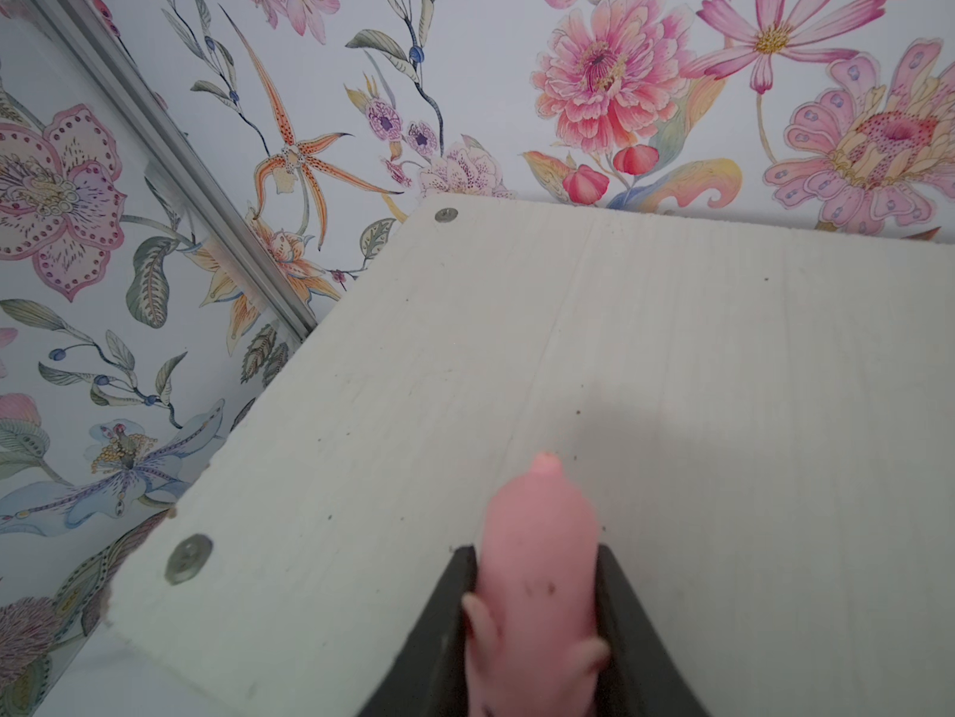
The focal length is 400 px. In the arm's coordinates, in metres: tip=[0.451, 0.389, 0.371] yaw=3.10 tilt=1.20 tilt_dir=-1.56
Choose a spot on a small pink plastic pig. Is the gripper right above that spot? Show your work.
Small pink plastic pig: pixel (533, 653)
Where the gripper would land: (525, 567)
Offset right in the image ≈ 0.004 m
Offset up in the image ≈ -0.017 m
Image right, in the arm's axes = (cos(yaw), sin(yaw)) = (cos(3.10), sin(3.10)) = (-0.999, 0.042)
Image up, in the arm's axes = (-sin(yaw), cos(yaw)) = (-0.042, -0.999)
Move = offset right × image right + offset up × image up = 0.004 × (-0.999, 0.042) + (-0.017) × (-0.042, -0.999) = (-0.003, 0.017) m
Target = tip + move = (0.451, 0.389) + (-0.003, 0.017) = (0.448, 0.406) m
Distance to move = √((-0.003)² + 0.017²) = 0.017 m
Lined up (within 0.02 m)? 0.017 < 0.02, so yes
